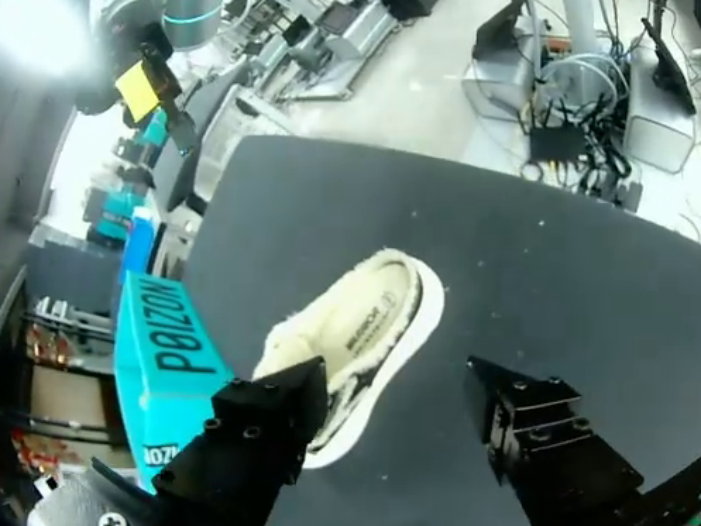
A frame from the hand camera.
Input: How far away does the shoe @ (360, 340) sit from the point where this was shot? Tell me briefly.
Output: Looks like 26.1 centimetres.
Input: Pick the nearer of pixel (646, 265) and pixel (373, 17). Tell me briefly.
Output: Closer: pixel (646, 265)
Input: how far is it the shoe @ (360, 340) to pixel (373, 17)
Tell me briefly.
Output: Close to 208.8 centimetres.
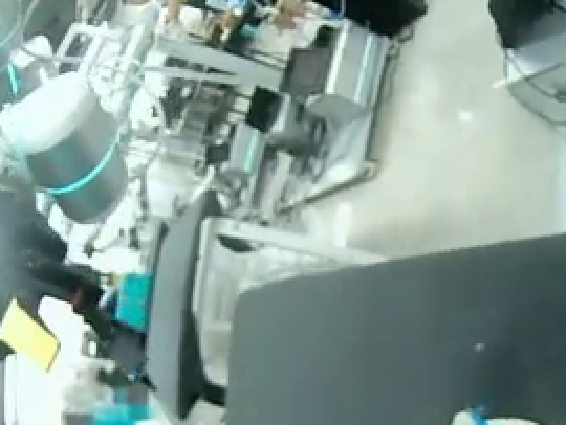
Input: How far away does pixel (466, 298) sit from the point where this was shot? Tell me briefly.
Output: Looks like 27.0 centimetres.
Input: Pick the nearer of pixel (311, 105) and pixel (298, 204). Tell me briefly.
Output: Closer: pixel (311, 105)
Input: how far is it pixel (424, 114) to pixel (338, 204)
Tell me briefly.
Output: Close to 63.6 centimetres.
